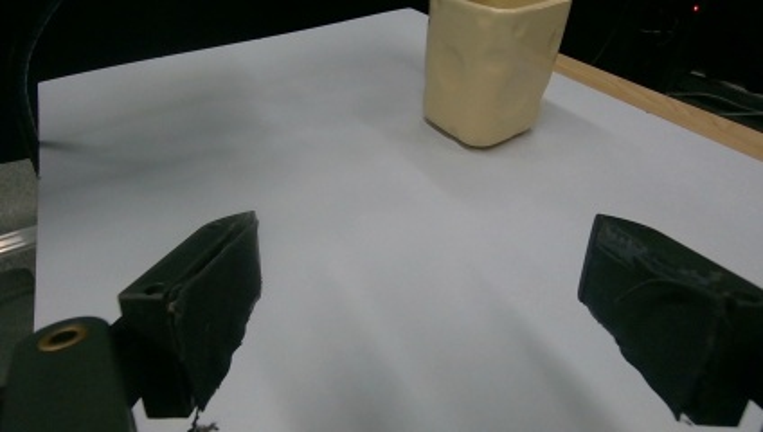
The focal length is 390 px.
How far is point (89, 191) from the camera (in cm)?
29.9
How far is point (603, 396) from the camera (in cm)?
18.2
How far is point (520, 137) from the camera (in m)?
0.339
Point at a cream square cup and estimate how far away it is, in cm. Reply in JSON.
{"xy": [493, 38], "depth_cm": 25.8}
